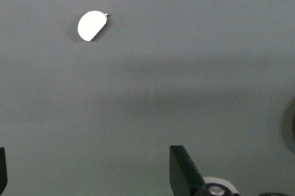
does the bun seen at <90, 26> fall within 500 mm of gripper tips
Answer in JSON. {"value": true}
